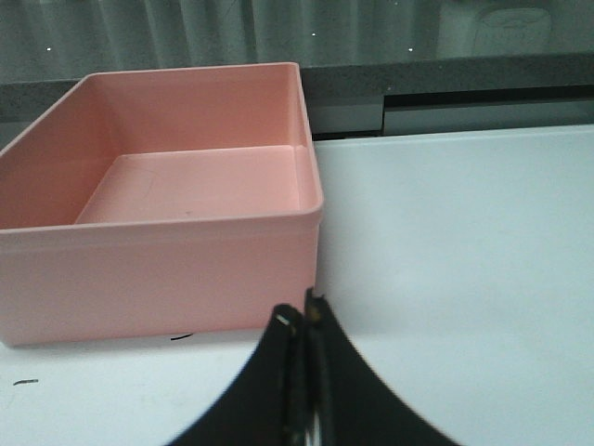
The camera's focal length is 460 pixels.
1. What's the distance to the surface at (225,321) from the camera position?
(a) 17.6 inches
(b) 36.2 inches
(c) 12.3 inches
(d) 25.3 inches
c
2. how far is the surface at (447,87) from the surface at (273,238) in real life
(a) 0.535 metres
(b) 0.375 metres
b
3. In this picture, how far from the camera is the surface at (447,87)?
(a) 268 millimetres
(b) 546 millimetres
b
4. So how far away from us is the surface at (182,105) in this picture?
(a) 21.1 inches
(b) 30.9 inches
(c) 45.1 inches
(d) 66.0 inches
a
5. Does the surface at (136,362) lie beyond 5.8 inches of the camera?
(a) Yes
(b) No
a
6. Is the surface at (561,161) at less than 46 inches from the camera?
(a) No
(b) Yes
b
